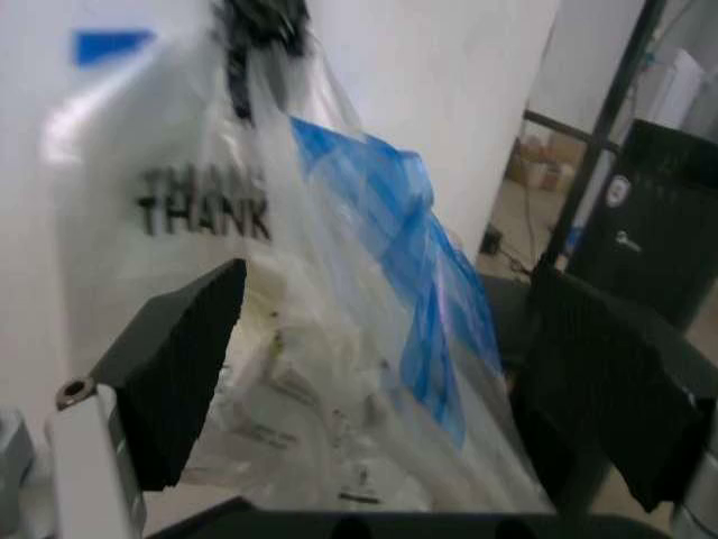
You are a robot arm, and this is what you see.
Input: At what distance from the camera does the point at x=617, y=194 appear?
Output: Looking through the camera, the point at x=617, y=194 is about 68.8 centimetres away.
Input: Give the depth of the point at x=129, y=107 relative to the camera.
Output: The camera is separated from the point at x=129, y=107 by 28.2 centimetres.
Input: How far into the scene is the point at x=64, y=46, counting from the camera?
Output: The depth of the point at x=64, y=46 is 28.4 centimetres.
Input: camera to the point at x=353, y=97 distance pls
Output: In camera coordinates, the point at x=353, y=97 has a depth of 44.6 centimetres.
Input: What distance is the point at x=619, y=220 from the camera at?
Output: Seen from the camera, the point at x=619, y=220 lies at a depth of 68.2 centimetres.
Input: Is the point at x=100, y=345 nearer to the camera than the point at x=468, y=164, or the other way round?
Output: The point at x=468, y=164 and the point at x=100, y=345 differ in depth, and the closer of them is the point at x=100, y=345.
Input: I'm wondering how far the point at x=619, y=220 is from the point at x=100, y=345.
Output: The distance separating the point at x=100, y=345 and the point at x=619, y=220 is roughly 82.3 centimetres.
